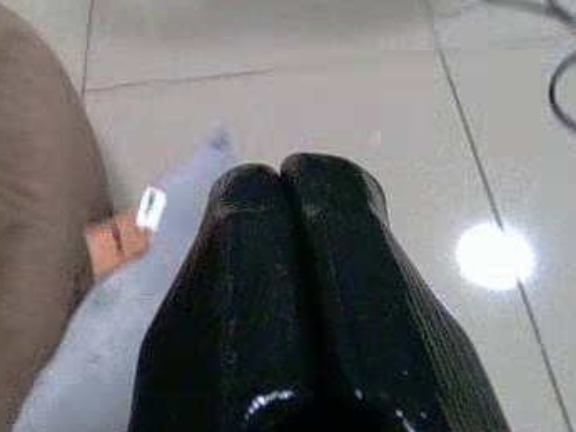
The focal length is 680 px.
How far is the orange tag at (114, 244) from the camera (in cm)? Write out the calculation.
True size ≈ 4.6 cm
Edge pixels: (91, 254), (148, 230)
Apparent size = √((148 - 91)² + (254 - 230)²) = 62 px
Distance = focal length · true size / apparent size = 680 · 4.6 / 62 = 50.5 cm
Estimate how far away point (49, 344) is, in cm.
47.6
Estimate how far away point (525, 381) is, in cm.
74.9
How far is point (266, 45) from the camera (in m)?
1.040
